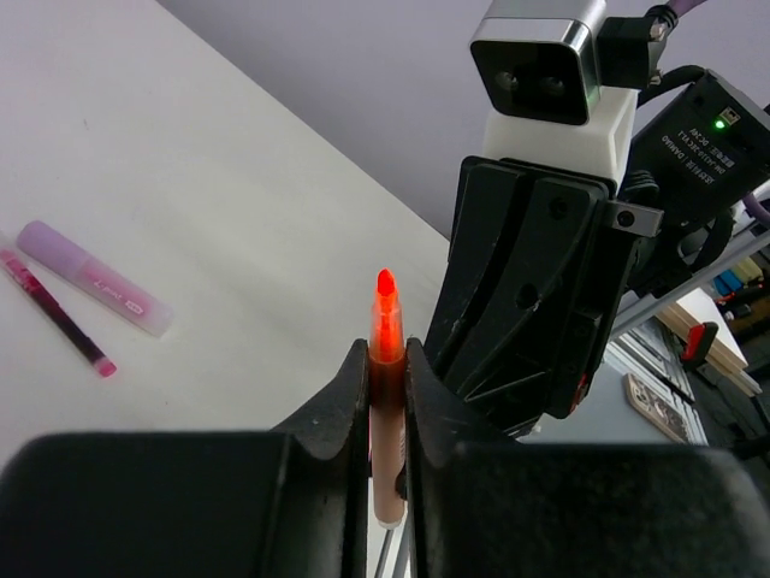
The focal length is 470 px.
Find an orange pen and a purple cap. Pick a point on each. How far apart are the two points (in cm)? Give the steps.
Orange pen: pixel (386, 346), depth: about 13.1 cm
Purple cap: pixel (46, 246), depth: about 32.9 cm
Offset in the image plane: about 24.7 cm
Depth offset = 32.9 - 13.1 = 19.8 cm
Straight-line distance = sqrt(offset in the image plane^2 + depth offset^2) = sqrt(24.7^2 + 19.8^2) = 31.7 cm
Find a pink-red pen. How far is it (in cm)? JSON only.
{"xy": [12, 261], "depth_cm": 31.9}
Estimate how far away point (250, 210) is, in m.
0.504
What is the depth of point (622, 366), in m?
0.838
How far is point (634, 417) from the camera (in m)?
0.743
